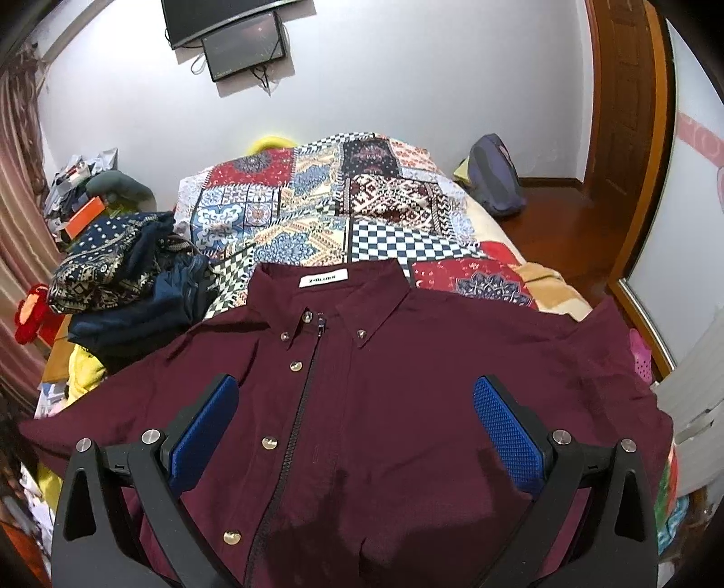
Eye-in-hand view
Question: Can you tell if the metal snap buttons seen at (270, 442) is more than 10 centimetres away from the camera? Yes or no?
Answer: yes

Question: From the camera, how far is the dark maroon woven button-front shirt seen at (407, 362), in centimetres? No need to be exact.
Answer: 27

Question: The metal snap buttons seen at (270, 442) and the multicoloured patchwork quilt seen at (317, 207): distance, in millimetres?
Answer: 466

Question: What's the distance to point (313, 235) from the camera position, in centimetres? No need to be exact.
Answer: 43

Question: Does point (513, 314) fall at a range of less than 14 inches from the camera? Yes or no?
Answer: yes

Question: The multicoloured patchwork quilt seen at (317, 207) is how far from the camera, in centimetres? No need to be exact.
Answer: 55

